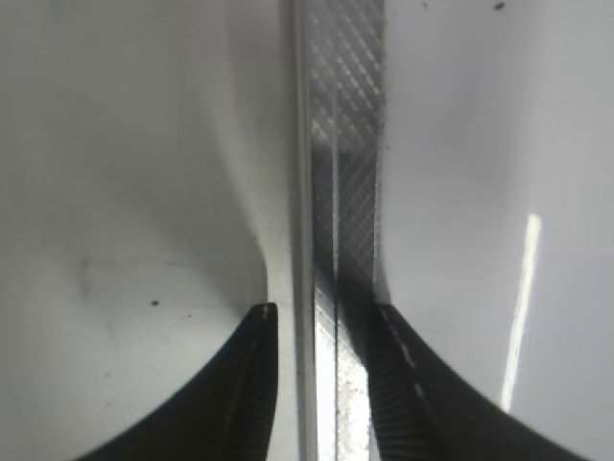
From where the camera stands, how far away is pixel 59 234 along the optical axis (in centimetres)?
10.6

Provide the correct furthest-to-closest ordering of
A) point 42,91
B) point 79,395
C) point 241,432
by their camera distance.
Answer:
1. point 79,395
2. point 42,91
3. point 241,432

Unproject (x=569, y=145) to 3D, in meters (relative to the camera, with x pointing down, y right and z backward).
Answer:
(-0.017, 0.064, -0.117)

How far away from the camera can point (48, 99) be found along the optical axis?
0.096 meters

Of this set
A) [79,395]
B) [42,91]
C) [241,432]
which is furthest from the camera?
[79,395]

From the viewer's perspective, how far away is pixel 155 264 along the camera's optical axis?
11.3 cm

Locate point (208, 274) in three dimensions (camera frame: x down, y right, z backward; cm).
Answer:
(1.5, -2.4, -11.6)

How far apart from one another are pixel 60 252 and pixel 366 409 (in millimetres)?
90

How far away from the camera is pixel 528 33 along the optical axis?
0.105 metres

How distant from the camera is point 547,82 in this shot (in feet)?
0.360

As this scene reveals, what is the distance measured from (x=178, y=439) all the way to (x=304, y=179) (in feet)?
0.195

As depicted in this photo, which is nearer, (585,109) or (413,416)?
(413,416)

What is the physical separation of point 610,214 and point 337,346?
0.081 m

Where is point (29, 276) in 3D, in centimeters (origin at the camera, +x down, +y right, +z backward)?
(1.4, -6.4, -10.9)

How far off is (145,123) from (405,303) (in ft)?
0.258

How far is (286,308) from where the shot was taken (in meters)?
0.123

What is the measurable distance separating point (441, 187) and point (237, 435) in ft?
0.241

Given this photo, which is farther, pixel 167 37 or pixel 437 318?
pixel 437 318

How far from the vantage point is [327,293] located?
0.391 ft

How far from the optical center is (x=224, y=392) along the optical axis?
3.11 inches

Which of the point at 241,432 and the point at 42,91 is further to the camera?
the point at 42,91

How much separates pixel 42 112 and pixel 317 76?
0.056 meters

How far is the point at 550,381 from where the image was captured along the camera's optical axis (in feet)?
0.480
